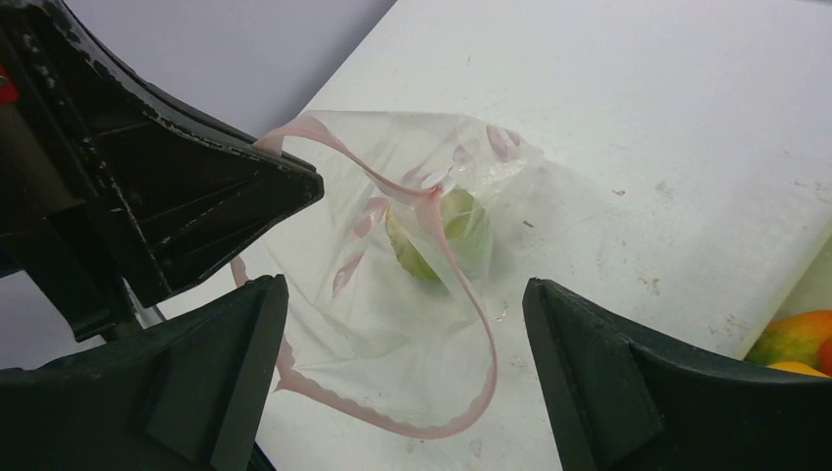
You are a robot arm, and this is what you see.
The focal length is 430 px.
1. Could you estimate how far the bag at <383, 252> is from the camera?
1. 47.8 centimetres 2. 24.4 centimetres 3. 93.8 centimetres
1. 47.8 centimetres
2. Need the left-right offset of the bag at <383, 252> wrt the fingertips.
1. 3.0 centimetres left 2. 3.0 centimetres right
1. 3.0 centimetres left
